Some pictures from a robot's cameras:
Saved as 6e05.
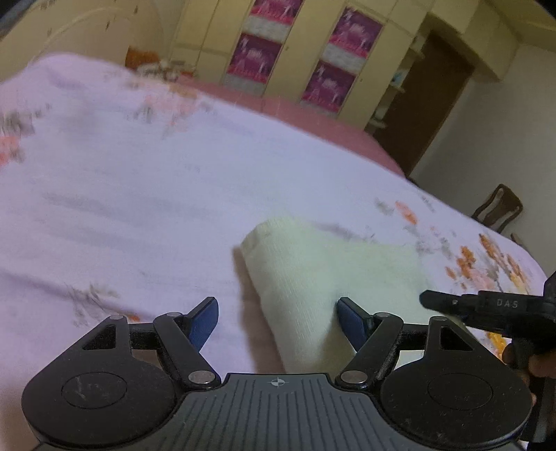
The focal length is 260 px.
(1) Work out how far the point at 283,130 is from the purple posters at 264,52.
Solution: about 83.8 in
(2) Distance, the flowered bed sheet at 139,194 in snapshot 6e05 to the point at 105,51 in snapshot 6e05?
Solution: about 55.2 in
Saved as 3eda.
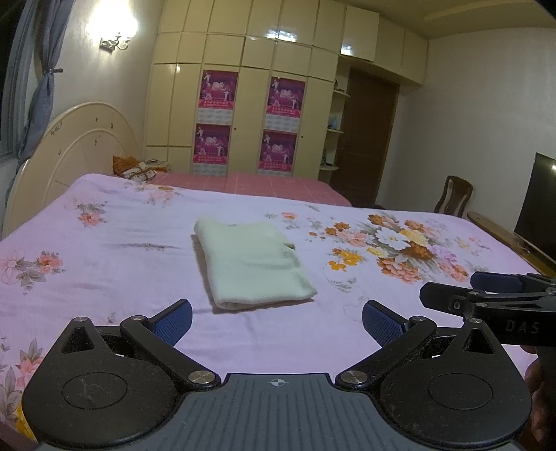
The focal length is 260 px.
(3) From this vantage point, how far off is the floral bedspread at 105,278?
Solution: about 16.1 in
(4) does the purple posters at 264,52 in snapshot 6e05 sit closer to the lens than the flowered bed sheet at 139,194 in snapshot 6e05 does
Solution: no
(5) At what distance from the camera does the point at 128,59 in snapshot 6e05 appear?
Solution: about 44.2 in
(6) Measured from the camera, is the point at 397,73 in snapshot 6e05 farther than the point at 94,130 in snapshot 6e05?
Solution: yes
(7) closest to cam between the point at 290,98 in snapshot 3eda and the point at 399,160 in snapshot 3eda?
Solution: the point at 290,98 in snapshot 3eda
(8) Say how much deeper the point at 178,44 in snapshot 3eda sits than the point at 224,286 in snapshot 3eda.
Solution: about 66.7 in
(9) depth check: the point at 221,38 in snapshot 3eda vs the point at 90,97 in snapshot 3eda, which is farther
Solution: the point at 221,38 in snapshot 3eda
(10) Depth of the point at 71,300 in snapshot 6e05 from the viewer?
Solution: about 4.7 in
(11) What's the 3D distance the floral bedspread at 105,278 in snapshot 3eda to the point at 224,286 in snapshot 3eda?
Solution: about 9.6 in
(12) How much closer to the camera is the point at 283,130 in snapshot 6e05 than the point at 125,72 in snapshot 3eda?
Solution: 47.1 in
